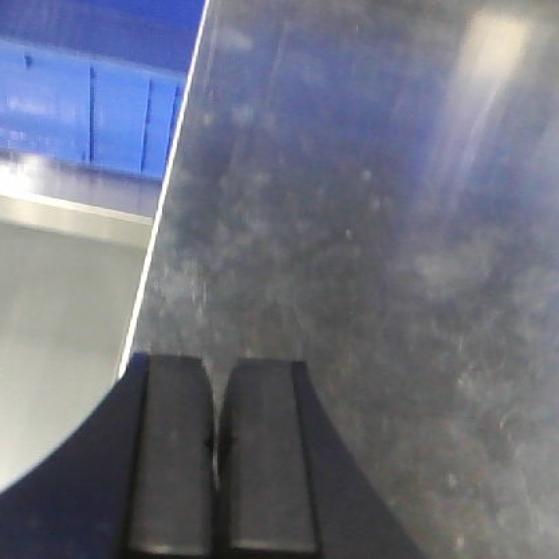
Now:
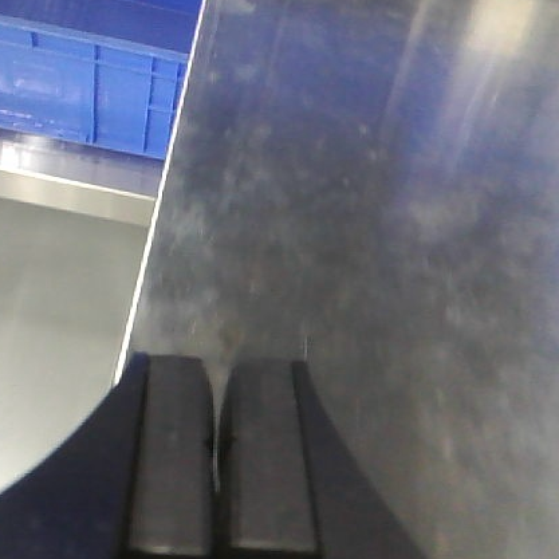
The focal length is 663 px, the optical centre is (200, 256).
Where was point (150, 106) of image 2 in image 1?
[147, 125]
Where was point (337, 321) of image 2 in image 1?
[339, 391]
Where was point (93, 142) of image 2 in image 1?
[89, 161]
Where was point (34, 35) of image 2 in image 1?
[28, 55]
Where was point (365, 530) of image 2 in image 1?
on the gripper
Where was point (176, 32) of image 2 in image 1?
[174, 50]
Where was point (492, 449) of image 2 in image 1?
[507, 536]
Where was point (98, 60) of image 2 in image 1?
[94, 80]
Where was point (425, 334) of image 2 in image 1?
[434, 405]
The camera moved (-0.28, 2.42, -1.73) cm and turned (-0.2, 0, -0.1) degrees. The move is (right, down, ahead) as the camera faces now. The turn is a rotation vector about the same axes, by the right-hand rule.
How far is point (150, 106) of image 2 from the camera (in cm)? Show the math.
Same point in image 1: (147, 125)
Lens distortion: small
Corrected for the turn = (147, 125) rotated by (0.2, 0, 0.1) degrees = (147, 123)
Disparity in y = 123 - 106 = 17 px
Pixels from centre = 123 - 256 = -133 px
Depth = (focal length * move down - pixels from centre * move ahead) / disparity = (663 * 2.42 - (-133) * (-1.73)) / 17 = (1604.46 - 230.09) / 17 = 1374.37 / 17 = 80.8 cm
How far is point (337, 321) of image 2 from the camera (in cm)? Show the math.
Same point in image 1: (339, 391)
Lens distortion: small
Corrected for the turn = (339, 391) rotated by (0.2, 0, 0.1) degrees = (339, 389)
Disparity in y = 389 - 321 = 68 px
Pixels from centre = 389 - 256 = 133 px
Depth = (focal length * move down - pixels from centre * move ahead) / disparity = (663 * 2.42 - 133 * (-1.73)) / 68 = (1604.46 - (-230.09)) / 68 = 1834.55 / 68 = 27.0 cm
